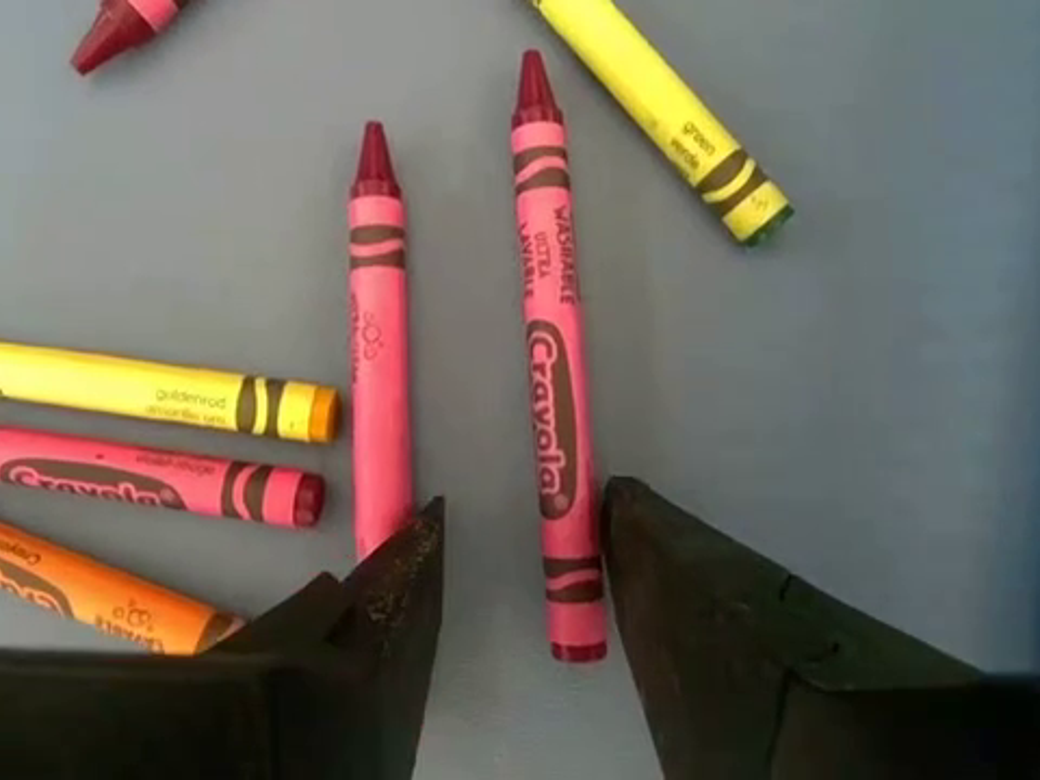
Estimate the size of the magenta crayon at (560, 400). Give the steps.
Physical size ≈ 9.0 cm
Edge pixels: (534, 52), (580, 661)
Size in the image = √((580 - 534)² + (661 - 52)²) = 611 px
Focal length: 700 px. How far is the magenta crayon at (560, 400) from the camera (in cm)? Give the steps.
Distance from the camera = focal length · physical size / size in the image = 700 · 9.0 / 611 = 10.3 cm
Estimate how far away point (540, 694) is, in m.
0.107
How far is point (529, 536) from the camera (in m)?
0.108
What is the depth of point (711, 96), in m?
0.109
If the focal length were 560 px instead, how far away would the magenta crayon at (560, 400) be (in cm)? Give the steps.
Distance from the camera = focal length · physical size / size in the image = 560 · 9.0 / 611 = 8.2 cm
